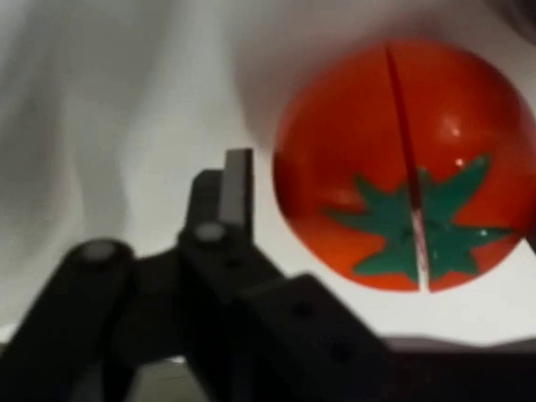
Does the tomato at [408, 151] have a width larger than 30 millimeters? yes
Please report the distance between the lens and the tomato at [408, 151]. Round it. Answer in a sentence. Relative to the camera, the tomato at [408, 151] sits at a depth of 0.14 meters.
